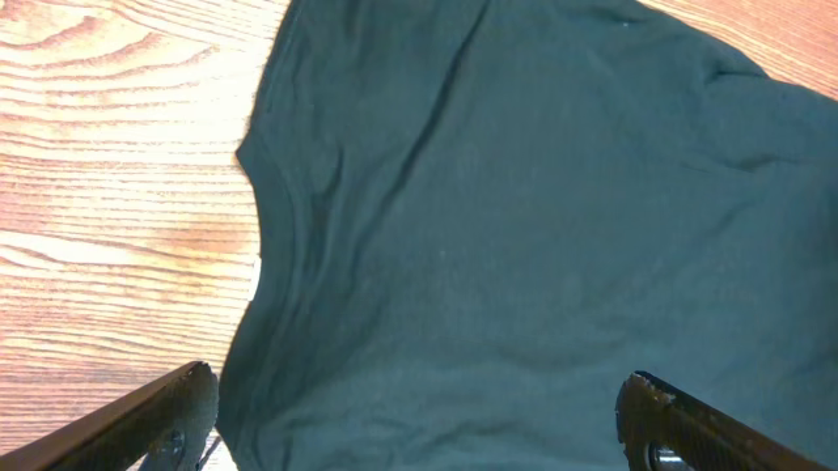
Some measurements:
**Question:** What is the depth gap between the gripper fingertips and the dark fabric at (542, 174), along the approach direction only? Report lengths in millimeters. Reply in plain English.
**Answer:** Looking down the gripper's axis, the fingertips are behind the dark fabric at (542, 174) by 236 millimeters.

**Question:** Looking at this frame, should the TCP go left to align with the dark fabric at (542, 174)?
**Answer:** No

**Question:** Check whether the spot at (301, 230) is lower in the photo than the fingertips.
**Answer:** No.

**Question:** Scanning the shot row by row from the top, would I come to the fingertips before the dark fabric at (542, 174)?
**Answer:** No.

